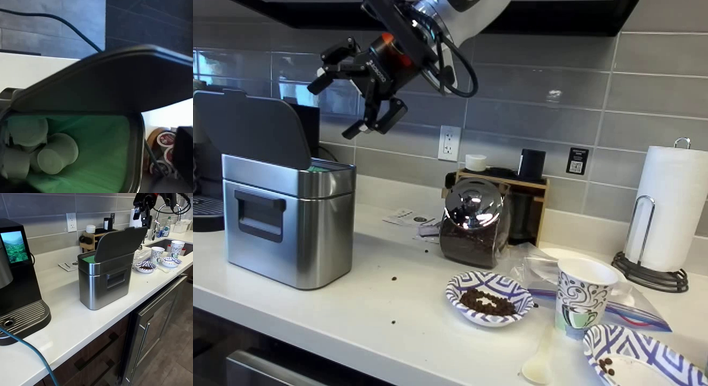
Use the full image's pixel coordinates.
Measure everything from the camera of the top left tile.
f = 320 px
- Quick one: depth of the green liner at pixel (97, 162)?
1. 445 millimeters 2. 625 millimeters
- 1
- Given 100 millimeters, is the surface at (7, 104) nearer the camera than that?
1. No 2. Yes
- 1
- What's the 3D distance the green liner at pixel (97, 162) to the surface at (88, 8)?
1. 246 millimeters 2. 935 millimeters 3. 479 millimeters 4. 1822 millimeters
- 4
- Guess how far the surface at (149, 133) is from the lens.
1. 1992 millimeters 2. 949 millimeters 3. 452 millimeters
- 2
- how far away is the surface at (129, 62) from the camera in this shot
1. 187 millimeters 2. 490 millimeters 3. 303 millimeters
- 1
